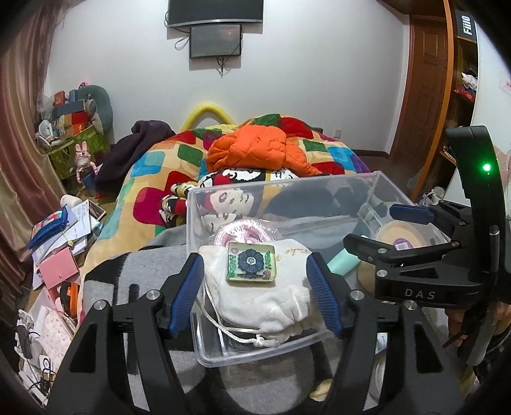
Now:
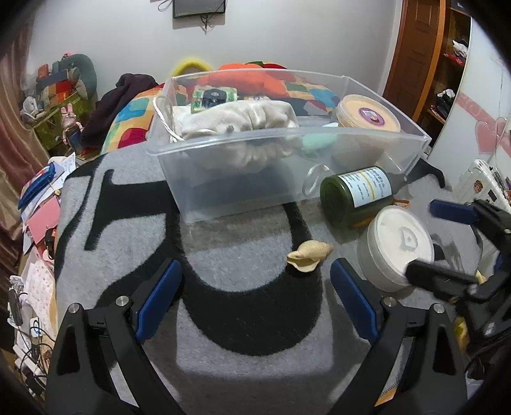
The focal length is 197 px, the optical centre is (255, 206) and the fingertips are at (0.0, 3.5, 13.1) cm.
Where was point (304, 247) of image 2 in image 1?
[323, 386]
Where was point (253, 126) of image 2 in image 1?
[296, 321]
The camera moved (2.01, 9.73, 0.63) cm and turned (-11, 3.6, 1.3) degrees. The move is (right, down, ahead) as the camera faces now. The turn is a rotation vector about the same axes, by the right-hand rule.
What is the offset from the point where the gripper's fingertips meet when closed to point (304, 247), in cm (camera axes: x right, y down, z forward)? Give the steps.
Match in image 1: (323, 386)
Lens distortion: too large to triangulate
Depth: about 12.5 cm
Right of the camera = (x - centre x) * depth / focal length = (304 - 255) * 12.5 / 197 = 3.1 cm
Down from the camera = (y - centre y) * depth / focal length = (247 - 206) * 12.5 / 197 = 2.6 cm
Offset = (right, down, depth) - fingertips = (3.1, 2.6, 12.5) - (0.0, 3.5, 13.1) = (3.1, -0.9, -0.6) cm
Between the fingers? maybe
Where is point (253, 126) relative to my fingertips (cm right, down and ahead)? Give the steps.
Match in image 1: (296, 321)
Lens distortion: too large to triangulate
Depth: about 11.3 cm
Right of the camera: about -0.1 cm
Down from the camera: about -4.9 cm
Offset = (right, down, depth) - fingertips = (-0.1, -4.9, 11.3) - (0.0, 3.5, 13.1) = (-0.1, -8.4, -1.8) cm
Between the fingers? no
